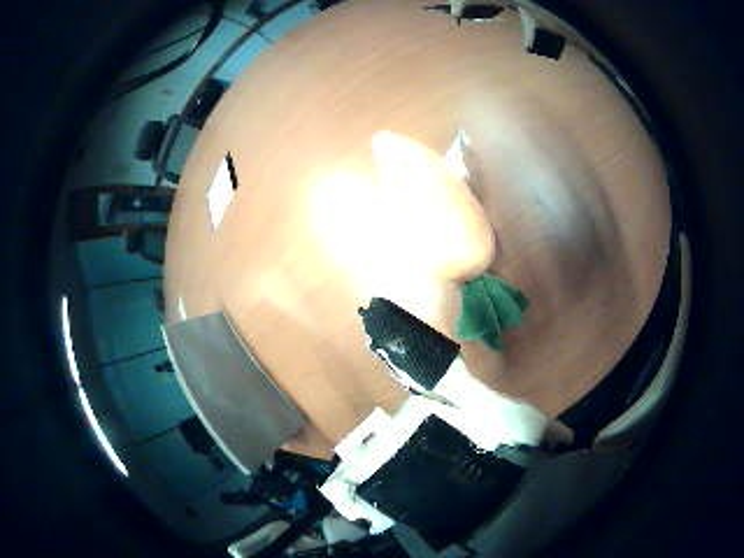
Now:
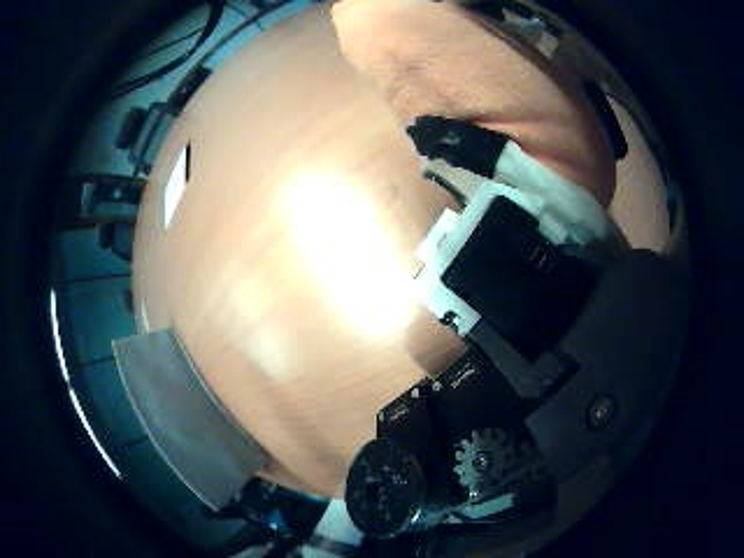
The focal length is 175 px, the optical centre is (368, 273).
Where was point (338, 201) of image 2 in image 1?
[369, 208]
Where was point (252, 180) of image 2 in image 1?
[301, 193]
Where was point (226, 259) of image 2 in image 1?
[283, 252]
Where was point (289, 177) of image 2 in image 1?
[333, 192]
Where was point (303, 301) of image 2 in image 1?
[348, 276]
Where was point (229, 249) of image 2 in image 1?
[285, 245]
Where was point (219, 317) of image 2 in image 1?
[275, 298]
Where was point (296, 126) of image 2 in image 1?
[332, 153]
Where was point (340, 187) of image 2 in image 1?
[370, 198]
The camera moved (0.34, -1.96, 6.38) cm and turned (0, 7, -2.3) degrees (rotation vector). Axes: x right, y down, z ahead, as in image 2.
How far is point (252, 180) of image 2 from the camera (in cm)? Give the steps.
Match in image 1: (301, 193)
Lens distortion: too large to triangulate
Depth: about 14.0 cm
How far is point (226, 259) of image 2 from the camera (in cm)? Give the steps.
Match in image 1: (283, 252)
Lens distortion: too large to triangulate
Depth: about 15.4 cm
